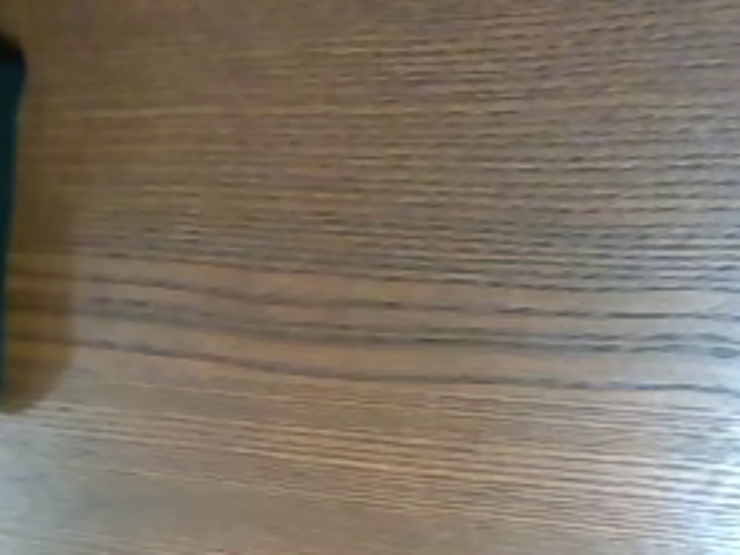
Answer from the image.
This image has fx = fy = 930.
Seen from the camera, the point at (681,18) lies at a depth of 193 mm.
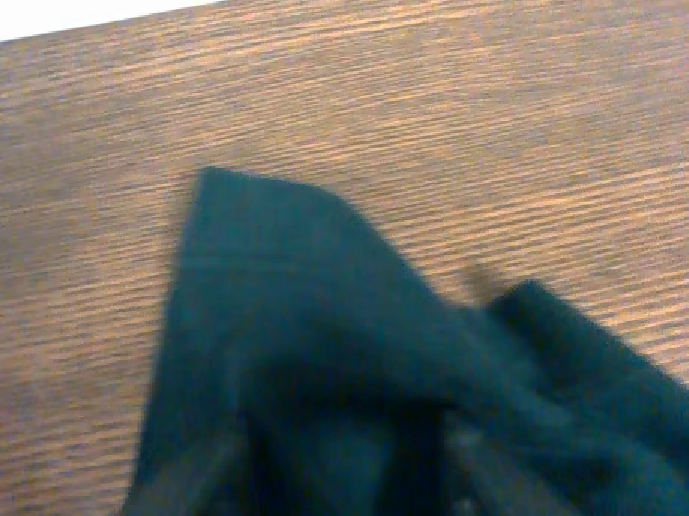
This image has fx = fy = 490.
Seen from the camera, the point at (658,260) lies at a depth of 114 mm.
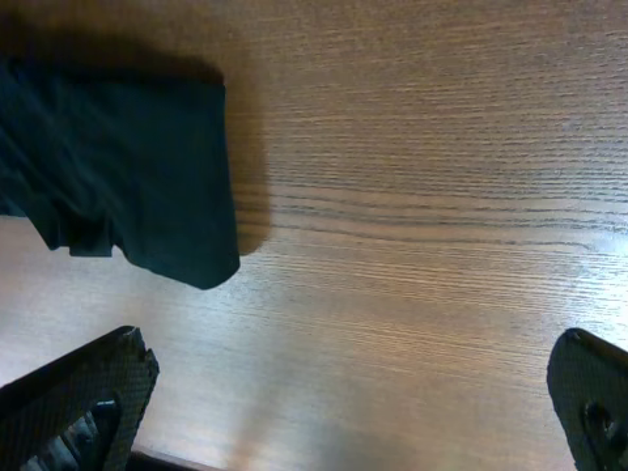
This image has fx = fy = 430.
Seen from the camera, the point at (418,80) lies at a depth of 188 mm.
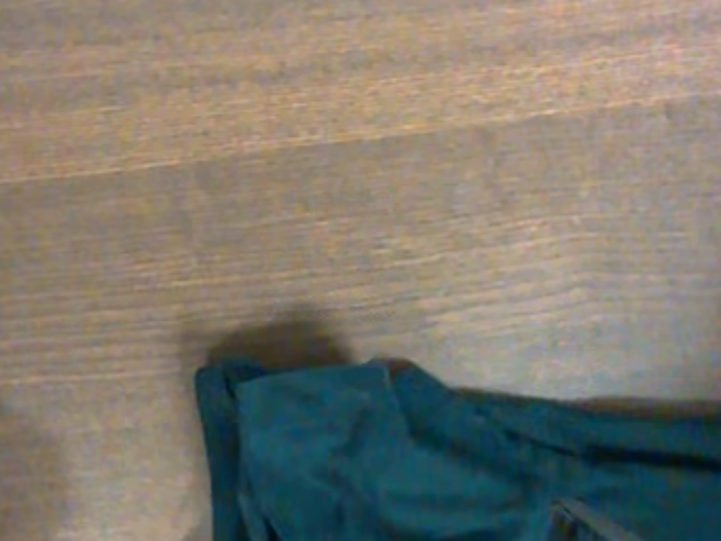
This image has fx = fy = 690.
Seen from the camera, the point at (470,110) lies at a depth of 361 mm.
